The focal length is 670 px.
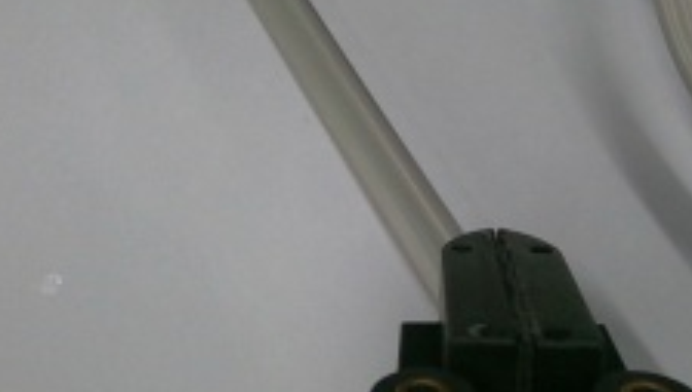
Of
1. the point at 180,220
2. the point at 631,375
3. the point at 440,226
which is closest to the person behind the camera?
the point at 631,375

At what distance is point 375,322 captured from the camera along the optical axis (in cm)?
12.6

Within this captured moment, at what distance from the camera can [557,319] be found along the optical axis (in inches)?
2.92

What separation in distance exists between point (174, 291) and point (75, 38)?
0.08 meters

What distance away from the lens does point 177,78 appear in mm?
173

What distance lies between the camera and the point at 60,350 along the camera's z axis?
15.0 cm

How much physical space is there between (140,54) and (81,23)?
20 mm

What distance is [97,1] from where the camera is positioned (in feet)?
0.61

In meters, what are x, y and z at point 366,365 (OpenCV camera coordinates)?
(0.004, 0.031, 0.123)

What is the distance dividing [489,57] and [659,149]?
4.5 centimetres

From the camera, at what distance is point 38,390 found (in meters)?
0.15

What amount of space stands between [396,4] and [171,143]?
0.212 ft

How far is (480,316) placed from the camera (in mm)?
76

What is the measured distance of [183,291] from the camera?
15.0 centimetres

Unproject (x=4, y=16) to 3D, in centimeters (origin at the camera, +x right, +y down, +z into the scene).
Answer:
(-8.9, -4.7, 19.1)

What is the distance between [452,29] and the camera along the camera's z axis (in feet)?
0.54

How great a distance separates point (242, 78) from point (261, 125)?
15 mm

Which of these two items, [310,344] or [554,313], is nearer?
[554,313]

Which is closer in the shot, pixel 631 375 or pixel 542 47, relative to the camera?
pixel 631 375

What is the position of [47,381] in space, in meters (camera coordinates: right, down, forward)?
(-0.062, 0.039, 0.148)

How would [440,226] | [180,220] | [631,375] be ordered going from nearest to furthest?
[631,375] → [440,226] → [180,220]

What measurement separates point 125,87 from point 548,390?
0.452 feet
